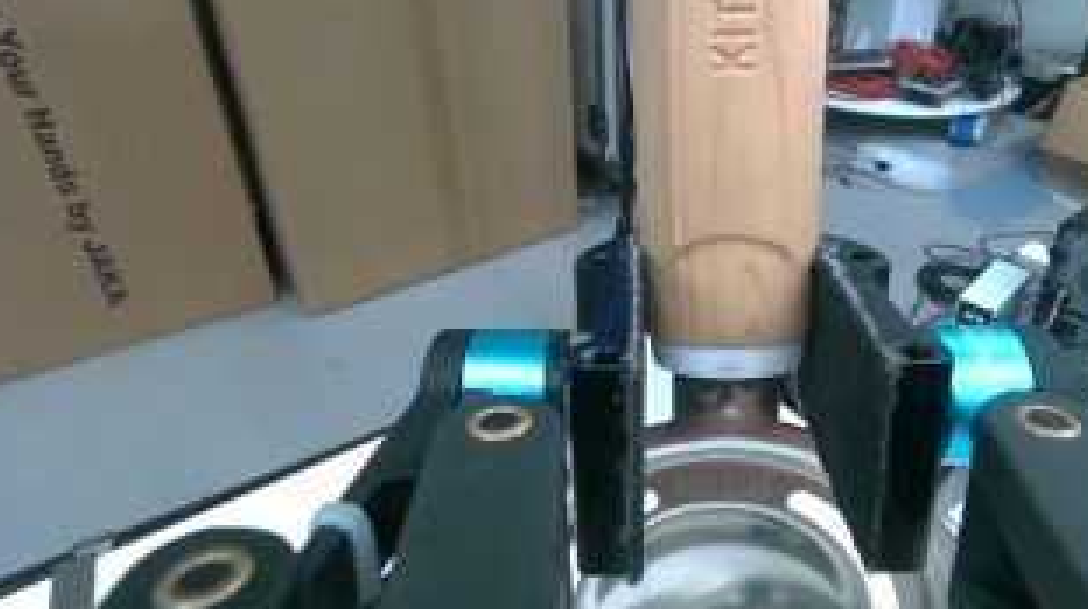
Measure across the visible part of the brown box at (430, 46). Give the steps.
Physical size ≈ 72.9 cm
Edge pixels: (243, 100), (566, 8)
Size in pixels = √((566 - 243)² + (100 - 8)²) = 336 px
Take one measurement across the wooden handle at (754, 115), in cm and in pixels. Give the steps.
Physical size ≈ 2.3 cm
Edge pixels: (638, 115), (820, 115)
Size in pixels = 820 - 638 = 182 px
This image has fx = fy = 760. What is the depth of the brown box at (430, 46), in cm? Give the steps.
Depth = focal length · physical size / size in pixels = 760 · 72.9 / 336 = 164.9 cm
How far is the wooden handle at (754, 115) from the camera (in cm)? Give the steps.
Depth = focal length · physical size / size in pixels = 760 · 2.3 / 182 = 9.6 cm
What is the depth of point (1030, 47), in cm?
294.8
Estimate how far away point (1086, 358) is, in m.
1.452
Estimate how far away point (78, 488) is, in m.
1.293
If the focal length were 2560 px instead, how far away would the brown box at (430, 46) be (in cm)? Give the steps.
Depth = focal length · physical size / size in pixels = 2560 · 72.9 / 336 = 555.4 cm
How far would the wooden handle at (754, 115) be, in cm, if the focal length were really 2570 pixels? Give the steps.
Depth = focal length · physical size / size in pixels = 2570 · 2.3 / 182 = 32.5 cm
